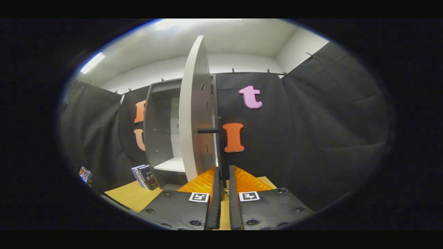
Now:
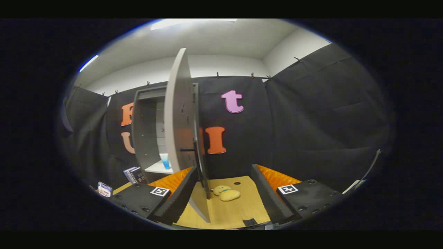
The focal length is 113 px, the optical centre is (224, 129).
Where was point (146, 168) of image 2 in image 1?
[155, 166]
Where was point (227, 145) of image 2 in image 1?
[246, 142]
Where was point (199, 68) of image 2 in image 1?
[214, 66]
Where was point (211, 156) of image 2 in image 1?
[228, 155]
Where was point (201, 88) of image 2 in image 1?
[218, 83]
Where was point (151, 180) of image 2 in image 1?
[159, 179]
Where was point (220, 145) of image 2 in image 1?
[238, 142]
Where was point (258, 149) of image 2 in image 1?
[278, 147]
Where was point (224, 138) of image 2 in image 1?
[242, 135]
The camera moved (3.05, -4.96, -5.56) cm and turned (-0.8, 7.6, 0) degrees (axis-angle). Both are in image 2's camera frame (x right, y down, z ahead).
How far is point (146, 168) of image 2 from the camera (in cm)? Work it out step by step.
In image 1: (155, 166)
Lens distortion: too large to triangulate
Depth by eye: about 55.3 cm
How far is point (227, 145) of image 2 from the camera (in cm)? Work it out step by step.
In image 1: (246, 142)
Lens distortion: small
Corrected for the turn = (246, 142) rotated by (0.8, -7.6, 0) degrees = (231, 140)
Parallax in y = 140 - 145 = -5 px, too small to triangulate
Depth by eye: about 107.3 cm
